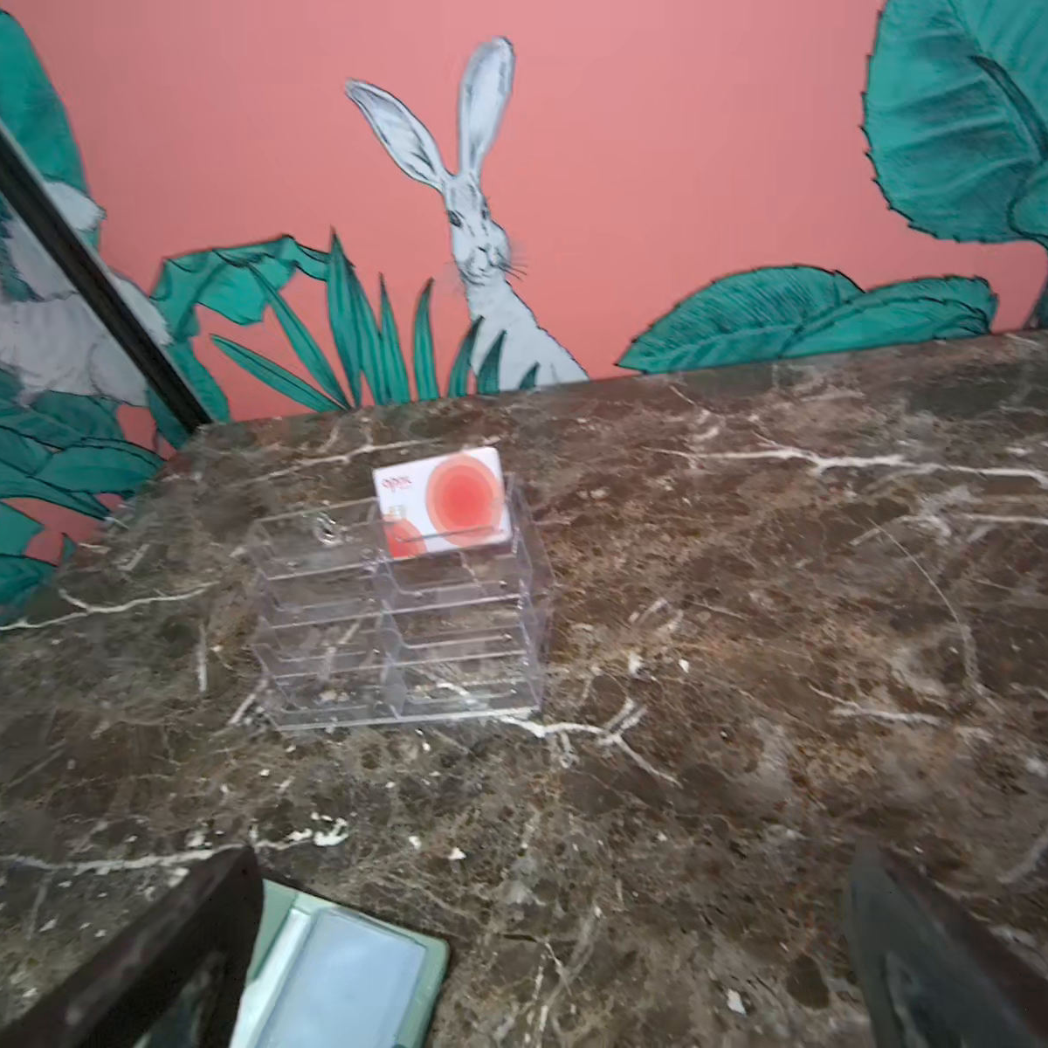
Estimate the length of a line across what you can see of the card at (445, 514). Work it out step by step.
Real span ≈ 5.6 cm
Opposite edges: (434, 457), (453, 548)
Span in pixels = √((453 - 434)² + (548 - 457)²) = 93 px
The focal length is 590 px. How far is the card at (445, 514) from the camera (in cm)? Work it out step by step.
Depth = focal length · real span / span in pixels = 590 · 5.6 / 93 = 35.5 cm
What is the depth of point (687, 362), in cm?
61.9
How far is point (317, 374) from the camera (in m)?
0.778
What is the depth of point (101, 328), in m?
0.784
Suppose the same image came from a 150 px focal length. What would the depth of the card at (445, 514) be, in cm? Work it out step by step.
Depth = focal length · real span / span in pixels = 150 · 5.6 / 93 = 9.0 cm
